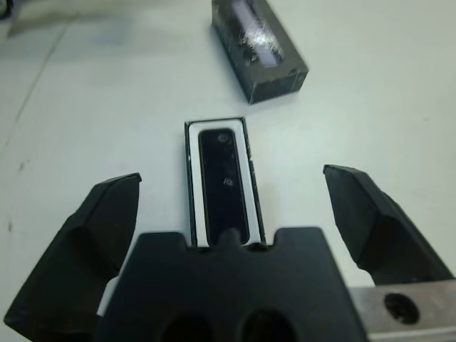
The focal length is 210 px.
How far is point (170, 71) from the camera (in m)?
0.211
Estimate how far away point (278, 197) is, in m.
0.176
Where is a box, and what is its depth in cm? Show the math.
Location: (191, 185)
Edge pixels: (188, 184), (255, 179)
Apparent span = sqrt((255 - 188)^2 + (184 - 179)^2) = 67 px
Actual span ≈ 4.9 cm
Distance from the camera = focal length * actual span / apparent span = 210 * 4.9 / 67 = 15.4 cm
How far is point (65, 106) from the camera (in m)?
0.191
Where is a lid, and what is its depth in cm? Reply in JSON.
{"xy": [260, 48], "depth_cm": 19.2}
